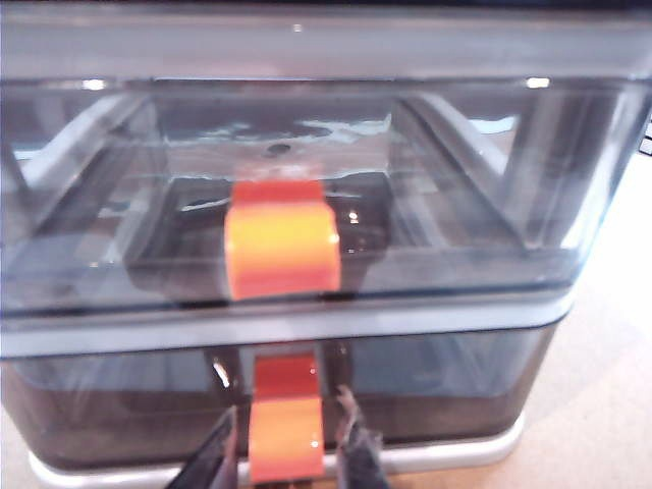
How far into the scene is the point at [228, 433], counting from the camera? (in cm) 8.8 centimetres
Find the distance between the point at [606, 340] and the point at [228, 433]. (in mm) 282 millimetres
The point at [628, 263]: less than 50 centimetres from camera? yes
